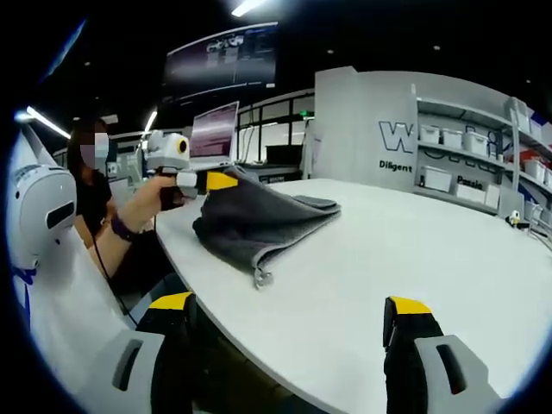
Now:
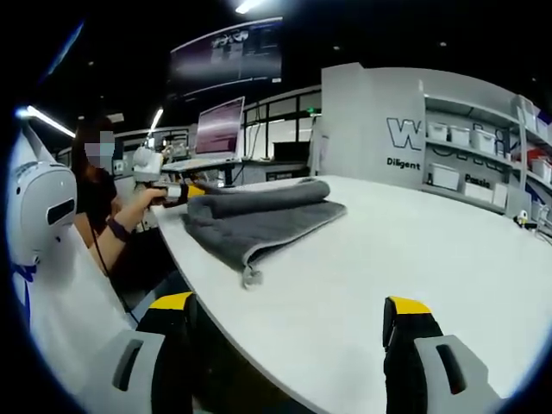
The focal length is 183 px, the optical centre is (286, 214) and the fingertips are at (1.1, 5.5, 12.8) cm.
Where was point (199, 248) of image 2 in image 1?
[205, 252]
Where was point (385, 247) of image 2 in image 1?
[378, 248]
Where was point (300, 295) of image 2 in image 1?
[304, 295]
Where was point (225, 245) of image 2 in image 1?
[233, 248]
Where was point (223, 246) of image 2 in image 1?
[231, 249]
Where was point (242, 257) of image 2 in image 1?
[252, 260]
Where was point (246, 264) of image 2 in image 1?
[255, 266]
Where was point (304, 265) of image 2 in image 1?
[305, 266]
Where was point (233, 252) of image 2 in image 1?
[242, 255]
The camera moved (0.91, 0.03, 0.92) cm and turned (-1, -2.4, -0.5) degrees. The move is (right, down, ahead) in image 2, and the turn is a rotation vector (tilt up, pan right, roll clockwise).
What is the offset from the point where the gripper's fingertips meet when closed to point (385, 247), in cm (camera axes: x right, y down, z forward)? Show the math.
In image 1: (378, 248)
Lens distortion: too large to triangulate
Estimated depth ≈ 28.7 cm
Right of the camera ≈ 17.7 cm
Down from the camera ≈ 5.8 cm
From the fingertips = (right, down, depth) - fingertips = (17.7, 5.8, 28.7) - (1.1, 5.5, 12.8) = (16.6, 0.3, 15.9) cm
Would closing now pinch that exact spot? no
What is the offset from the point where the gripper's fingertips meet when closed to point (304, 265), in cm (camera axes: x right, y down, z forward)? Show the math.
In image 1: (305, 266)
Lens distortion: small
Corrected for the turn = (305, 266) rotated by (1, 2.4, 0.5) degrees = (312, 263)
Shift in x = 312 - 304 = 8 px, too small to triangulate
Estimated depth ≈ 24.3 cm
Right of the camera ≈ 2.6 cm
Down from the camera ≈ 6.9 cm
From the fingertips = (right, down, depth) - fingertips = (2.6, 6.9, 24.3) - (1.1, 5.5, 12.8) = (1.5, 1.4, 11.5) cm
Would closing now pinch that exact spot? no
